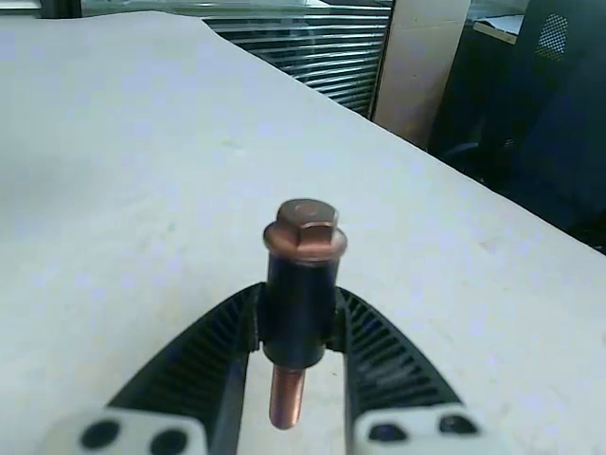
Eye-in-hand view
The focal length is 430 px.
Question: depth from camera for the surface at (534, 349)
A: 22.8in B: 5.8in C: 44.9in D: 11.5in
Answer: D

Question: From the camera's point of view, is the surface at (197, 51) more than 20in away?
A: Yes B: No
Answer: A

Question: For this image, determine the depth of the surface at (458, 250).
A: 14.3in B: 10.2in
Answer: A

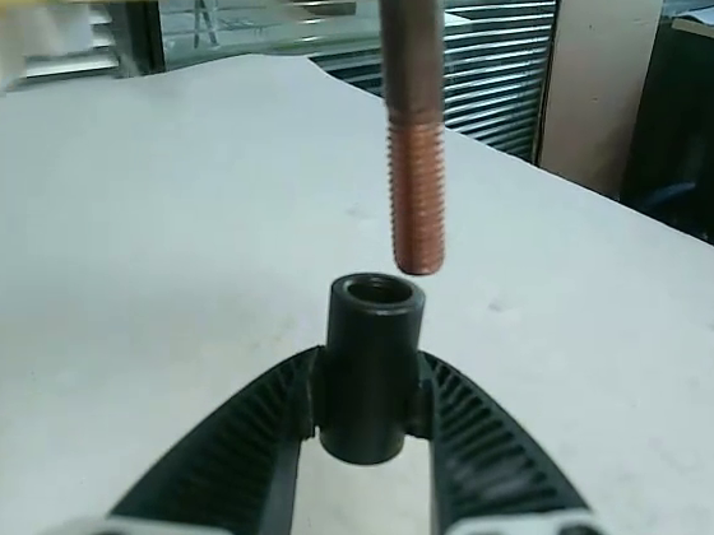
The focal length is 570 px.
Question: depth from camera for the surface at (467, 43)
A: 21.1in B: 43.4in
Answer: B

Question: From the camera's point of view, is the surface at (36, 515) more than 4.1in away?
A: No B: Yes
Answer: B

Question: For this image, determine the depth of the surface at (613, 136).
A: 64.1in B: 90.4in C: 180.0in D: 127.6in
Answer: A

